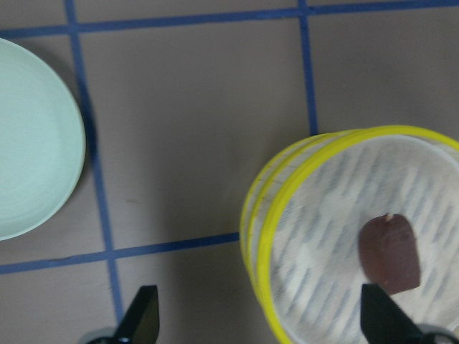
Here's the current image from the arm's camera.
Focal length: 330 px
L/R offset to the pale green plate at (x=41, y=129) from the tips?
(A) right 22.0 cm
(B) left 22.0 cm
B
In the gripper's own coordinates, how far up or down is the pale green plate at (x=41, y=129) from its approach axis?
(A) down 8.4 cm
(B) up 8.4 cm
B
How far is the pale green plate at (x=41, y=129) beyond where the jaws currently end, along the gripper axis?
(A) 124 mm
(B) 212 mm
B
